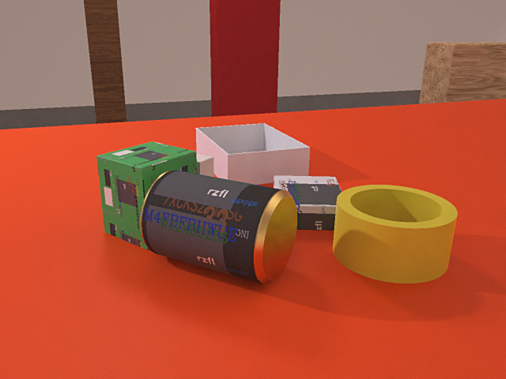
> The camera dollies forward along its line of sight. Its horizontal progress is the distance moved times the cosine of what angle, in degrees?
20°
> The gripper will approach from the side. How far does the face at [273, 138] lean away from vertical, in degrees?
0°
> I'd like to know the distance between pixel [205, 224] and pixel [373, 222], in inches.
5.1 inches
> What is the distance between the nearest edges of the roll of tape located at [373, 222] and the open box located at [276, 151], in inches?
6.3 inches
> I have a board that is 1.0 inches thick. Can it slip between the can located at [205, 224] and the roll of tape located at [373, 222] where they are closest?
Yes
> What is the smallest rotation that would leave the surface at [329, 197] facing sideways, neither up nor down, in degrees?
90°
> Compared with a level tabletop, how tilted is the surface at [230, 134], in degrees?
90°
